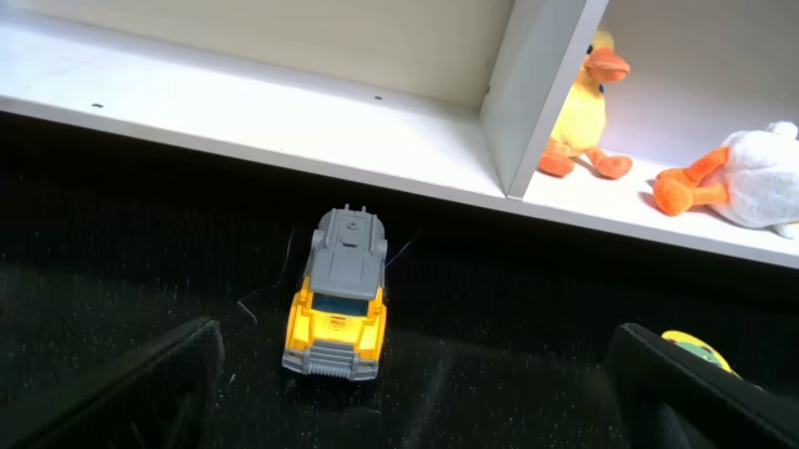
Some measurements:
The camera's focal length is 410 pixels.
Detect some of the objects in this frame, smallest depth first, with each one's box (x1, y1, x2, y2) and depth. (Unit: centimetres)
yellow gray toy truck: [282, 205, 387, 380], 23.4 cm
white plush toy: [654, 122, 799, 239], 31.1 cm
white shelf: [0, 7, 504, 205], 32.4 cm
white shelf: [524, 158, 799, 268], 33.8 cm
yellow round object: [662, 331, 738, 375], 35.4 cm
yellow duck plush toy: [538, 30, 632, 180], 35.8 cm

